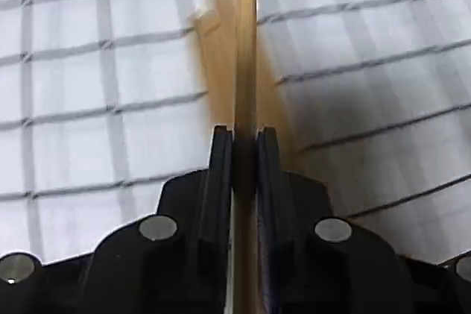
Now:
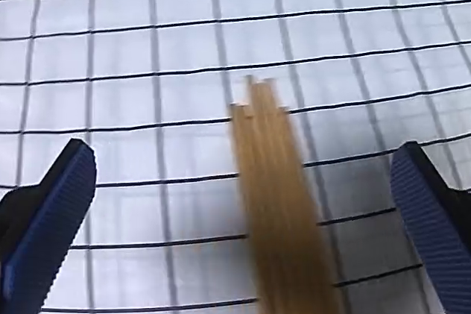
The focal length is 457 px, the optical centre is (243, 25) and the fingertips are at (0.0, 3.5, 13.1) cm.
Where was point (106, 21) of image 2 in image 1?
out of view
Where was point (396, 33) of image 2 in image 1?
out of view
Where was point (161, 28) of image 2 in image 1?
out of view
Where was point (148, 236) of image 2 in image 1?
[100, 174]
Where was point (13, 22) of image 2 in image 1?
out of view
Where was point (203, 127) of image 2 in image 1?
[159, 45]
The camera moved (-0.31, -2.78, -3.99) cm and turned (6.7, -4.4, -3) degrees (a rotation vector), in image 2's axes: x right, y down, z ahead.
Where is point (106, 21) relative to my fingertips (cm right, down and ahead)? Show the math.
Same point in image 1: out of view, so can't triangulate
Depth by eye: about 32.9 cm
Right of the camera: about -10.1 cm
Down from the camera: about -0.3 cm
Offset = (right, down, depth) - fingertips = (-10.1, -0.3, 32.9) - (0.0, 3.5, 13.1) = (-10.1, -3.8, 19.8) cm
Would closing now pinch that exact spot? no
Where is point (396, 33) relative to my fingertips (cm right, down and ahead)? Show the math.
Same point in image 1: out of view, so can't triangulate
Depth by eye: about 33.9 cm
Right of the camera: about 11.8 cm
Down from the camera: about 0.6 cm
Offset = (right, down, depth) - fingertips = (11.8, 0.6, 33.9) - (0.0, 3.5, 13.1) = (11.8, -2.9, 20.8) cm
Would closing now pinch that exact spot? no
